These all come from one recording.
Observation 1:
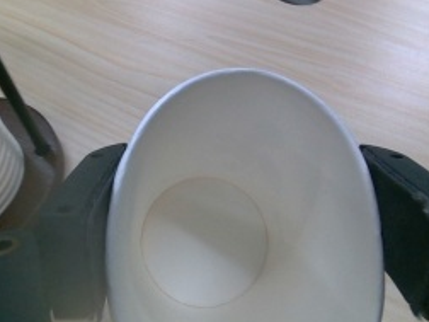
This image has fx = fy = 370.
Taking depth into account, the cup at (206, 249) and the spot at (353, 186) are 6.0cm apart.
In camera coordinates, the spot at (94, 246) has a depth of 7.0cm.
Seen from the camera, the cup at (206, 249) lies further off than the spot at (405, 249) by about 5.2cm.
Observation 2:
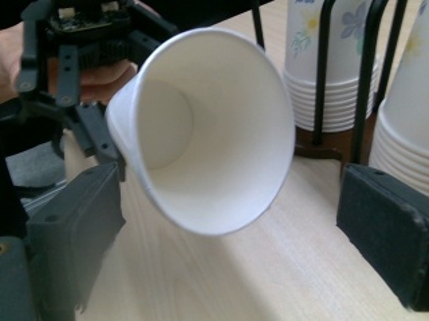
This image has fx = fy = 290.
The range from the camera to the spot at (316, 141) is 23.6cm.
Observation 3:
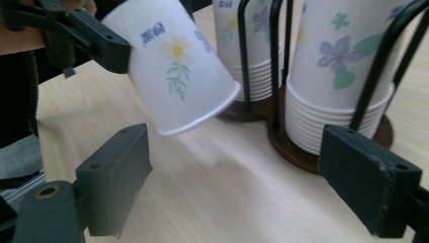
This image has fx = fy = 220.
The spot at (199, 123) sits 14.3cm from the camera.
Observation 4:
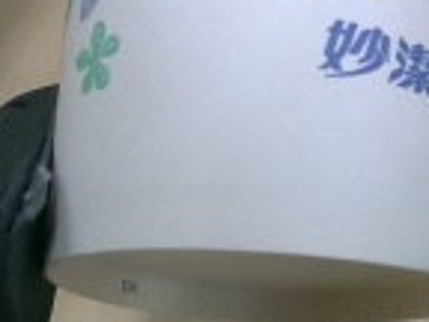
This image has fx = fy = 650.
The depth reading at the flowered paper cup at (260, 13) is 6.1cm.
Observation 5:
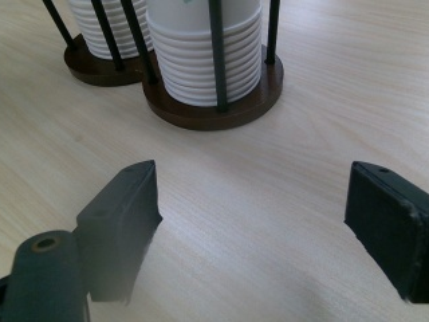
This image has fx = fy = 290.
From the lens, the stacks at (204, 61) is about 17.0cm away.
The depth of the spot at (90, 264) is 6.6cm.
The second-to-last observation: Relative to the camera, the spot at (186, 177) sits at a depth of 6.1cm.
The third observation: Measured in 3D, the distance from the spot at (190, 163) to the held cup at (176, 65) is 11.5cm.
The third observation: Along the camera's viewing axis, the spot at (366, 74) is 12.9cm out.
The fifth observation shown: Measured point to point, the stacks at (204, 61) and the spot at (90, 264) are 13.4cm apart.
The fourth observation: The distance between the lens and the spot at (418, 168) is 6.4cm.
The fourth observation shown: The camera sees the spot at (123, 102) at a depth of 6.6cm.
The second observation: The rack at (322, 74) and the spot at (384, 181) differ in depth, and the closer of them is the spot at (384, 181).
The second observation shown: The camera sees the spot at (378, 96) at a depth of 24.6cm.
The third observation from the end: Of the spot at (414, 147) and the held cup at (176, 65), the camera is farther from the spot at (414, 147).
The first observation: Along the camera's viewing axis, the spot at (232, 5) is 29.3cm out.
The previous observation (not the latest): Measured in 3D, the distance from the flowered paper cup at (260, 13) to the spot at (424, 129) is 2.0cm.
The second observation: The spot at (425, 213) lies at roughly 6.7cm from the camera.
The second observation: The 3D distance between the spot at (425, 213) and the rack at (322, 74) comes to 15.1cm.
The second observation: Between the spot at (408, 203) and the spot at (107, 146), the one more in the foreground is the spot at (408, 203).
